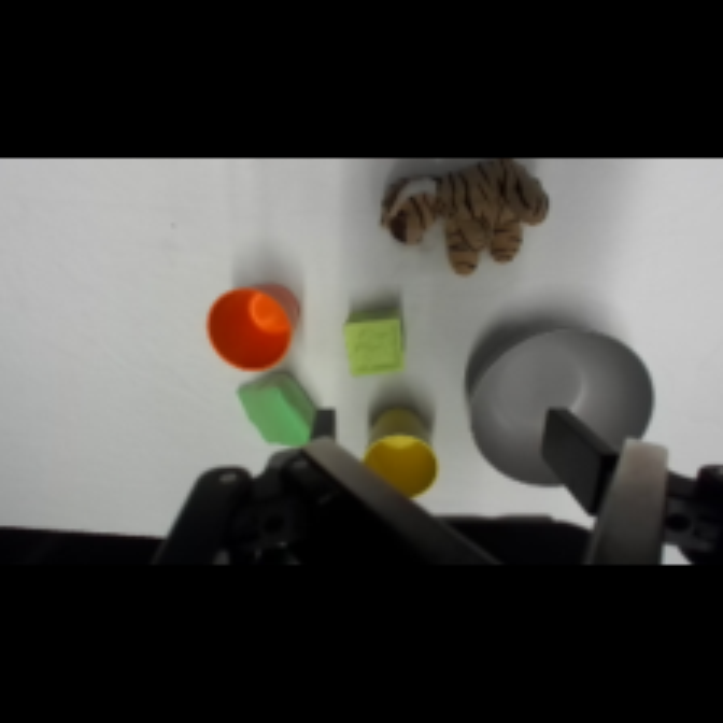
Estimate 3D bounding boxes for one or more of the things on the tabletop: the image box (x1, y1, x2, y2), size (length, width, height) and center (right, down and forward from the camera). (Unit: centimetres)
1. tiger plush toy: [381, 158, 549, 274], [14.5, 9.3, 4.3], [9.6, -13.5, 37.8] cm
2. green block: [239, 374, 316, 445], [8.1, 7.5, 5.7], [-9.6, 5.4, 45.1] cm
3. orange cup: [207, 284, 300, 371], [8.5, 7.8, 7.5], [-10.2, -4.0, 40.7] cm
4. yellow cup: [365, 410, 439, 497], [8.6, 7.8, 8.1], [4.5, 9.9, 44.7] cm

